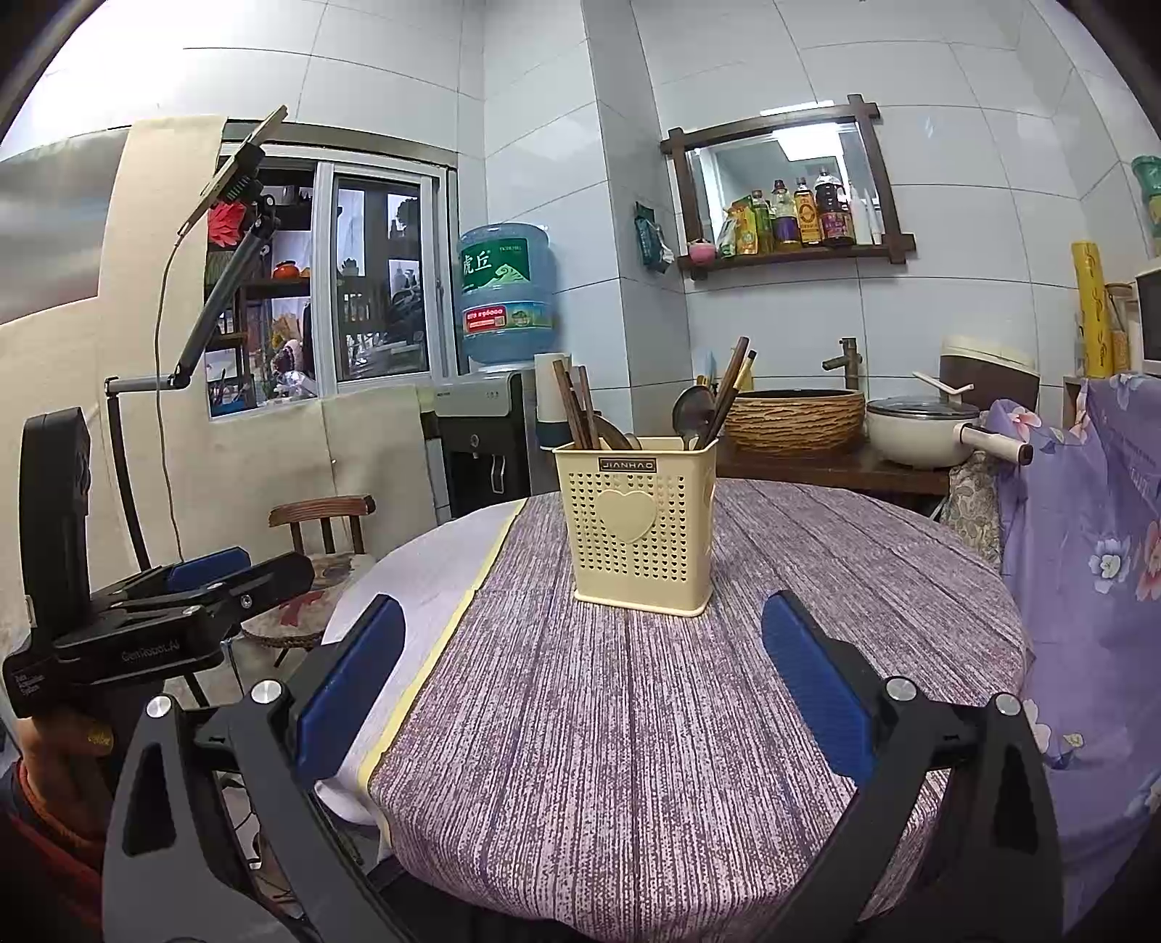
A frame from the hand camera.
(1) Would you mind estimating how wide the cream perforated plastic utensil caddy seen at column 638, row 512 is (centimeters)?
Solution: approx. 13.3cm
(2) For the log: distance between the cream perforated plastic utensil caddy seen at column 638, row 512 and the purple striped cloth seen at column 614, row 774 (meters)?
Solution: approx. 0.219m
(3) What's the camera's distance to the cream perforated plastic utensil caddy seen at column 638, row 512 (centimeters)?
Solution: approx. 38.1cm
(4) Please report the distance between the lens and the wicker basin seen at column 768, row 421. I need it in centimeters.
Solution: approx. 92.5cm
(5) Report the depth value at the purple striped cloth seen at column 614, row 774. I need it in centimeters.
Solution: approx. 21.5cm
